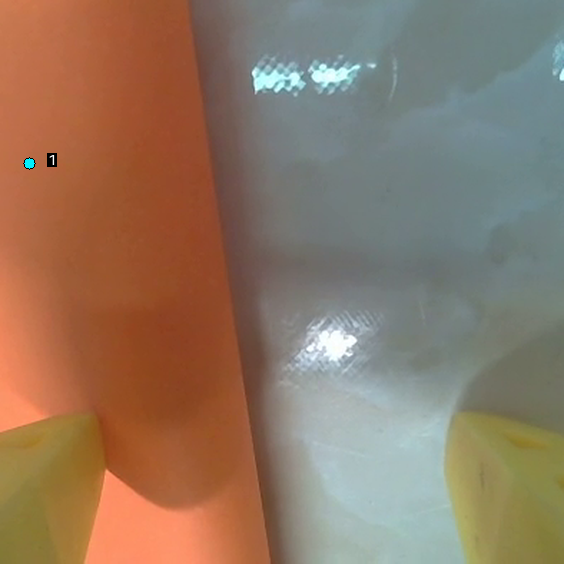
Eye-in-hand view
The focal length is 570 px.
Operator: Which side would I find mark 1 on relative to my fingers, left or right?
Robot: left
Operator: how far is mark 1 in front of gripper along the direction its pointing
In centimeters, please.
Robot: 1.9cm
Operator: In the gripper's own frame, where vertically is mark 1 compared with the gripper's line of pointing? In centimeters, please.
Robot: 4.2cm up
